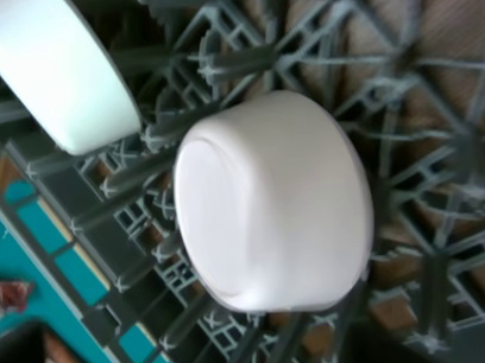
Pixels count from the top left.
(1) If I'm looking through this camera, how far away is the white bowl at (275, 210)?
Solution: ~0.165 metres
(2) If I'm looking through this camera, how far away is the grey dish rack?
Solution: ~0.236 metres
(3) Find the true width of the white bowl at (275, 210).
Solution: ~0.092 metres
